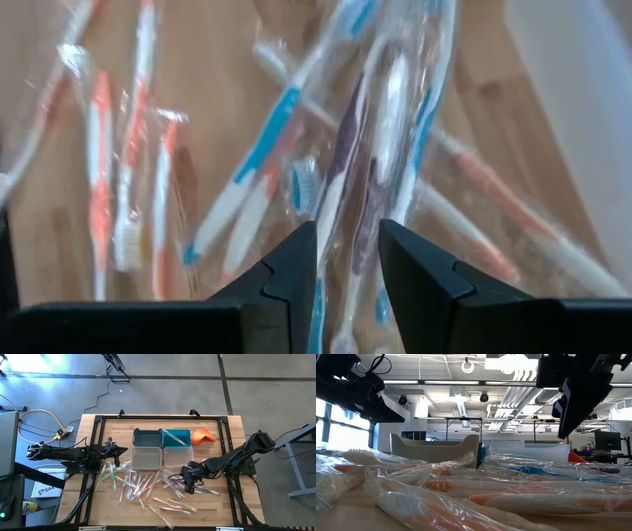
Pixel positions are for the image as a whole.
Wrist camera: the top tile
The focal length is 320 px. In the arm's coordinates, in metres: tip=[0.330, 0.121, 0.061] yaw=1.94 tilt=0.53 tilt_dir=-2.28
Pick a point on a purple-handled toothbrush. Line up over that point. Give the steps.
Purple-handled toothbrush: pixel (341, 167)
Spot straight below the gripper: (373, 223)
Gap right in the image ≈ -0.015 m
Gap up in the image ≈ 0.028 m
Image right, in the arm's axes = (cos(yaw), sin(yaw)) = (cos(1.94), sin(1.94)) = (-0.361, 0.933)
Image up, in the arm's axes = (-sin(yaw), cos(yaw)) = (-0.933, -0.361)
Move = gap right · image right + gap up · image up = -0.015 · (-0.361, 0.933) + 0.028 · (-0.933, -0.361) = (-0.021, -0.024) m
New position = tip + move = (0.330, 0.121) + (-0.021, -0.024) = (0.309, 0.097) m
Distance to move = √((-0.021)² + (-0.024)²) = 0.032 m
Lined up before the move (within 0.02 m)? 0.032 ≥ 0.02, so no
